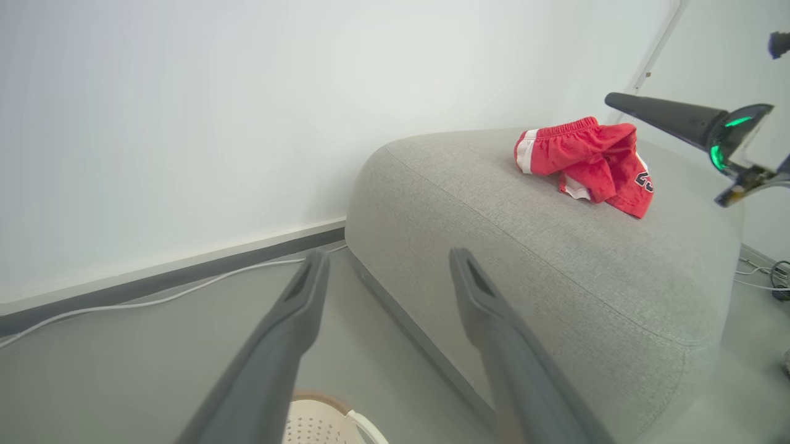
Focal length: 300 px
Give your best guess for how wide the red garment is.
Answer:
4.0 inches
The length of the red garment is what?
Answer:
6.8 inches
